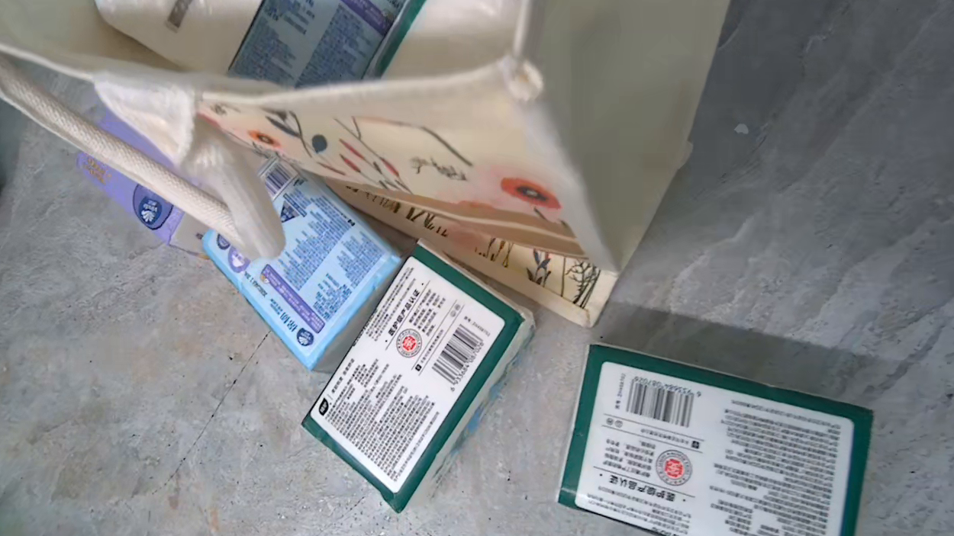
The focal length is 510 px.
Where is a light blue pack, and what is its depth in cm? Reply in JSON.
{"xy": [310, 263], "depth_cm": 36.6}
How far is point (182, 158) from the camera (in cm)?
17.6
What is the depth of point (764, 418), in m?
0.274
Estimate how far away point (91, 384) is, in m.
0.473
